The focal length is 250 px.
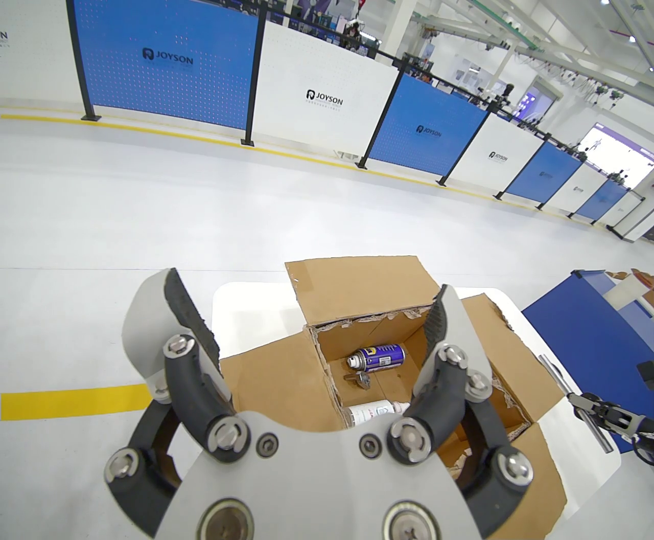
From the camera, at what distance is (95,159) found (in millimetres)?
1730

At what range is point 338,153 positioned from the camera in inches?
125.00

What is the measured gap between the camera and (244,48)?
2.056 metres

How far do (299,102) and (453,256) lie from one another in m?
2.259

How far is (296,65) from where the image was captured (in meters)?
2.259

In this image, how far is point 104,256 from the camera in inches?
49.03

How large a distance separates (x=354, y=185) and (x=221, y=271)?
2.000m

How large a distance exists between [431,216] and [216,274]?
102.59 inches

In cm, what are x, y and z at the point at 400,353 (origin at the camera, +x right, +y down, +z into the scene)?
(16.7, 15.6, 49.3)

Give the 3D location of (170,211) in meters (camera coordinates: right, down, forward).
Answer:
(-0.988, -0.436, 1.608)

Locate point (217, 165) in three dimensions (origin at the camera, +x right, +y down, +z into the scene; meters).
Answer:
(-0.899, -0.994, 2.167)

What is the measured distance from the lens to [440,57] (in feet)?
17.343

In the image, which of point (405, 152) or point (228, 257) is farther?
point (405, 152)

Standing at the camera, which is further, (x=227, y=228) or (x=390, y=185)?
(x=390, y=185)

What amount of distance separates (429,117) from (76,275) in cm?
375.8

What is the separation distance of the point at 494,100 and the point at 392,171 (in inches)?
61.29

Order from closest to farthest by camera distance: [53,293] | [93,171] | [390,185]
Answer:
[53,293] → [93,171] → [390,185]

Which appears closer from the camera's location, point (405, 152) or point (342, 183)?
point (342, 183)

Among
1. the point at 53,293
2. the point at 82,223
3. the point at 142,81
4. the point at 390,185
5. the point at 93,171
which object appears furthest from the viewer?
the point at 390,185

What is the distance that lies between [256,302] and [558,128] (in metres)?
9.257

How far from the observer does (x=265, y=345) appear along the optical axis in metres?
0.323

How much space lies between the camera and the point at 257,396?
0.287 m

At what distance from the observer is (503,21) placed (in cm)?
443.4
